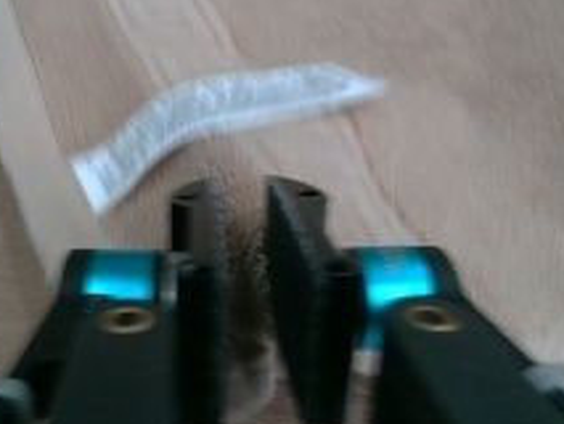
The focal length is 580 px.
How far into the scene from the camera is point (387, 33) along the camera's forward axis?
20.3cm

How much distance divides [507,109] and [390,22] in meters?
0.05

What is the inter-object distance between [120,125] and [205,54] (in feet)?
0.13

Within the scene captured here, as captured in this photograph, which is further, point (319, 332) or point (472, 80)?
point (472, 80)

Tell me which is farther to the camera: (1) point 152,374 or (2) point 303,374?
(2) point 303,374

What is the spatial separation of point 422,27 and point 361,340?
15.0 centimetres

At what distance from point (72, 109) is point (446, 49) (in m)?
0.12

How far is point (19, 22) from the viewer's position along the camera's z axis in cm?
18.7

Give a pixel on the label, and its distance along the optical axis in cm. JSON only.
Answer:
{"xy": [215, 115], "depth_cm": 16.7}

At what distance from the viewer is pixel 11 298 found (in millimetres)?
157

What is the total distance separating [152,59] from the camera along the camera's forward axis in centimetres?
18.0

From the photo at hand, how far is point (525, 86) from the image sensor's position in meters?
0.20

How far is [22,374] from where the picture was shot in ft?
0.20

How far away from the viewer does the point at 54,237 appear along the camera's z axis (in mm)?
152

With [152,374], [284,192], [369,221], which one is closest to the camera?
[152,374]

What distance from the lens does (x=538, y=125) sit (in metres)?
0.19

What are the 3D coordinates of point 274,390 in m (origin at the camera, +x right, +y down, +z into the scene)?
(-0.002, 0.035, 0.114)

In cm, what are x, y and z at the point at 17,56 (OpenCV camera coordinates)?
(-8.9, -5.2, 18.1)
